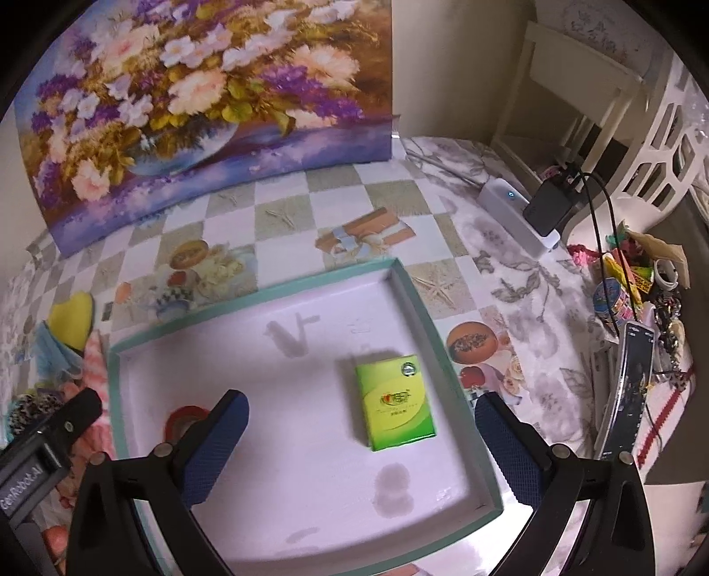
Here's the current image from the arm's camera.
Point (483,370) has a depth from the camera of 8.6 inches.
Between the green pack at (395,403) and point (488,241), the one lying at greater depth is point (488,241).
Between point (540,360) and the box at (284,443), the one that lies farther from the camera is point (540,360).
